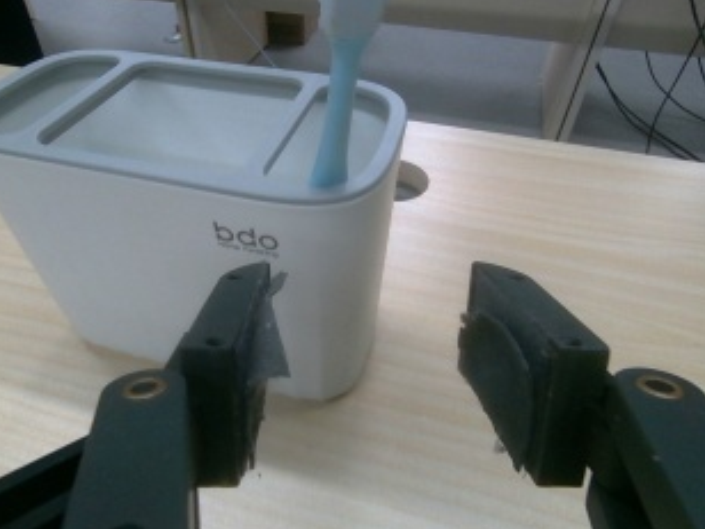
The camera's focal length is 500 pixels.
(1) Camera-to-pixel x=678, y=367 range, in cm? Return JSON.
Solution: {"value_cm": 23.8}
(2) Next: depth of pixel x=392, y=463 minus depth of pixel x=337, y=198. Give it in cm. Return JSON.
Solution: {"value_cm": 6.4}
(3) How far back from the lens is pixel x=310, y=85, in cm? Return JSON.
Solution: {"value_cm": 18.5}
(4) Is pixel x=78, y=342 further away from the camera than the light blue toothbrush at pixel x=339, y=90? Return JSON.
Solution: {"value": true}
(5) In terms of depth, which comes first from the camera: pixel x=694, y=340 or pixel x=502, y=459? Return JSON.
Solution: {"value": "pixel x=502, y=459"}
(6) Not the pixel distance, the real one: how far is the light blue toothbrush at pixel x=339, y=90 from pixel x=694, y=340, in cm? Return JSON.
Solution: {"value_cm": 22.5}
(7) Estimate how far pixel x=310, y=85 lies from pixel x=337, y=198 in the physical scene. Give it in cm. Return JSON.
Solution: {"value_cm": 7.0}
